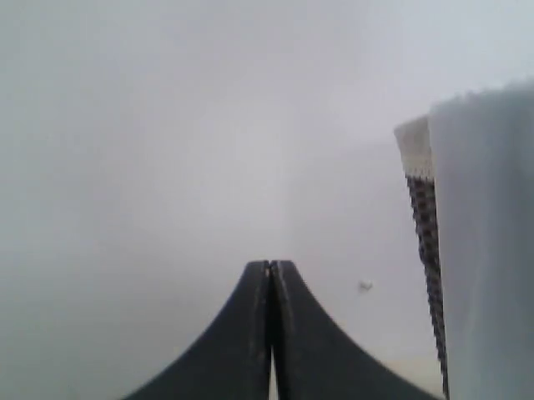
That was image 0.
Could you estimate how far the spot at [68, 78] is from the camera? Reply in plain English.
Seen from the camera, the spot at [68, 78] lies at a depth of 672 millimetres.
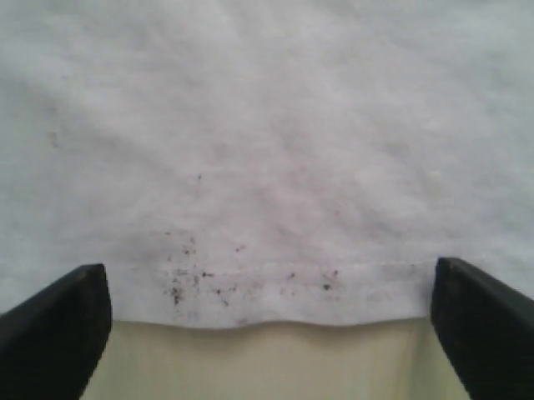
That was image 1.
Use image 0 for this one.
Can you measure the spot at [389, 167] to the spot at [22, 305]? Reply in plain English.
Measured in 3D, the distance from the spot at [389, 167] to the spot at [22, 305] is 659 millimetres.
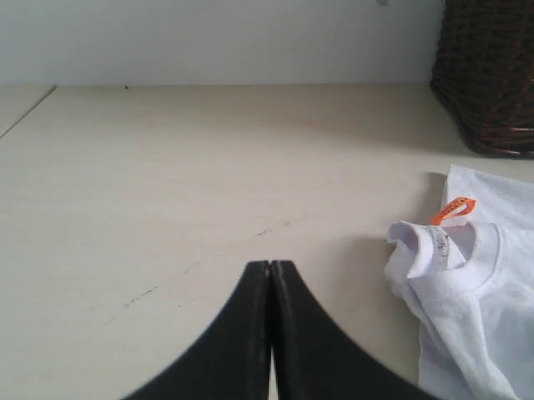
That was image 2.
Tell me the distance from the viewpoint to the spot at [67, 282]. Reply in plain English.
Along the camera's viewing axis, the spot at [67, 282] is 343 millimetres out.
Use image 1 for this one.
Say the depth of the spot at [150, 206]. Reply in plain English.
From the lens, the spot at [150, 206] is about 130 millimetres away.
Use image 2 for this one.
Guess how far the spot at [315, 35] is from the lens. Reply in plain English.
The range from the camera to the spot at [315, 35] is 627 millimetres.
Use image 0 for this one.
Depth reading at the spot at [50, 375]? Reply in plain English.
The spot at [50, 375] is at a depth of 712 millimetres.
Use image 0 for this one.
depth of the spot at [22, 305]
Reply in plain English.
In camera coordinates, the spot at [22, 305] has a depth of 704 millimetres.
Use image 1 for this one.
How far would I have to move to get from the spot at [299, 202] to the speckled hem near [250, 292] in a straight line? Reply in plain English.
The vector from the spot at [299, 202] to the speckled hem near [250, 292] has a length of 34 millimetres.
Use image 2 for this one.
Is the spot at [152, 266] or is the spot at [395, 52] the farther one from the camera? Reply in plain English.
Out of the spot at [152, 266] and the spot at [395, 52], the one further from the camera is the spot at [395, 52].
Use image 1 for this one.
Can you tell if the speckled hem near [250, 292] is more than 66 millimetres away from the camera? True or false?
true
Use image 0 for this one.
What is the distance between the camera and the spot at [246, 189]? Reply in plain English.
Looking through the camera, the spot at [246, 189] is about 680 millimetres away.
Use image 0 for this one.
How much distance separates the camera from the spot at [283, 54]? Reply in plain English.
In camera coordinates, the spot at [283, 54] has a depth of 663 millimetres.
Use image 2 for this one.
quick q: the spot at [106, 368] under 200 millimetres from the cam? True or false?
false
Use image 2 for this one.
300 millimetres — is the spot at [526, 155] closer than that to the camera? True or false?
false
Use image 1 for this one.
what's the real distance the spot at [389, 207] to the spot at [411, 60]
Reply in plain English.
A straight line from the spot at [389, 207] to the spot at [411, 60] would be 44 millimetres long.
